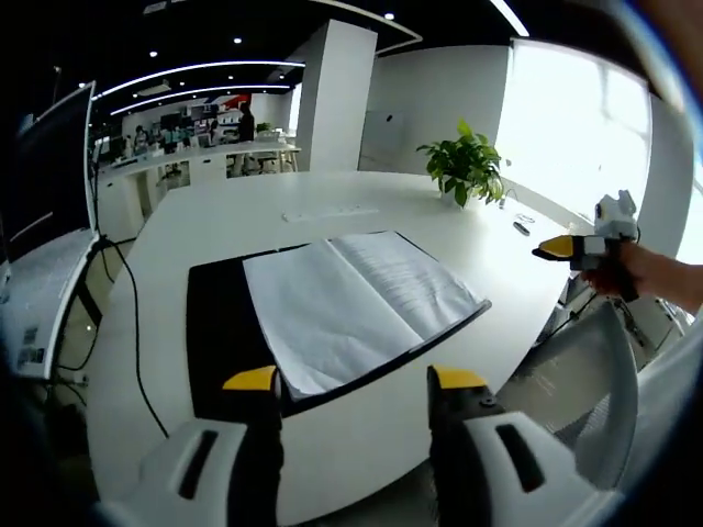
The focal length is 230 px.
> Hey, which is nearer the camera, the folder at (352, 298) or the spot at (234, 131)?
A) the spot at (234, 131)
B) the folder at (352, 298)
B)
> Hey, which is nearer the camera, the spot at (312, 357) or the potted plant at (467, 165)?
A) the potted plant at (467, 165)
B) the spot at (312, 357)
B)
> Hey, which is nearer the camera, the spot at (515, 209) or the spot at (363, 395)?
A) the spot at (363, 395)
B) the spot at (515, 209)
A)
